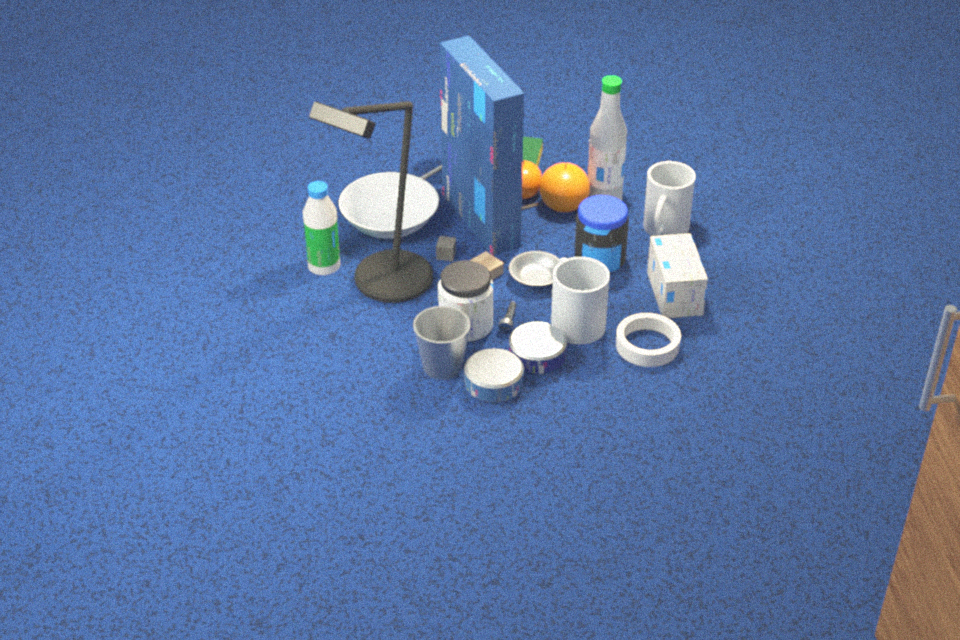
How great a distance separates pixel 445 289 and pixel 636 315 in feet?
0.973

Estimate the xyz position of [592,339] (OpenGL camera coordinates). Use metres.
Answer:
(0.169, -0.029, -2.243)

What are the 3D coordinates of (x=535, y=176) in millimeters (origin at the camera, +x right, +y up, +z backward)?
(93, 240, -2494)

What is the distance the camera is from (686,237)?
2.325m

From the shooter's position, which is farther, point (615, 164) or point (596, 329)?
point (615, 164)

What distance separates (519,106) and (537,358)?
387 mm

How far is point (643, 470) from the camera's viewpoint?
2.043 metres

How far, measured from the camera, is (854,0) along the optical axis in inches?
120.40

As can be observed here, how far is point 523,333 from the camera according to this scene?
2.208 metres

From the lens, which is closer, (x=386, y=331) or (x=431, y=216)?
(x=386, y=331)

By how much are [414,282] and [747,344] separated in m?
0.521

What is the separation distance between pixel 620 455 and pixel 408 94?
39.21 inches

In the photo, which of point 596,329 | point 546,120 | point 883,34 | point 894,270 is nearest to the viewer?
point 596,329

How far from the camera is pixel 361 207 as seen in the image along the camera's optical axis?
8.153 feet

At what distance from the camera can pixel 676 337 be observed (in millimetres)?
2218

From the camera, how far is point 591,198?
92.73 inches

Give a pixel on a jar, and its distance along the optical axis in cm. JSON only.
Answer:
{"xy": [469, 294], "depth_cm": 218.5}

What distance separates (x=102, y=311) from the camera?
2.301 meters
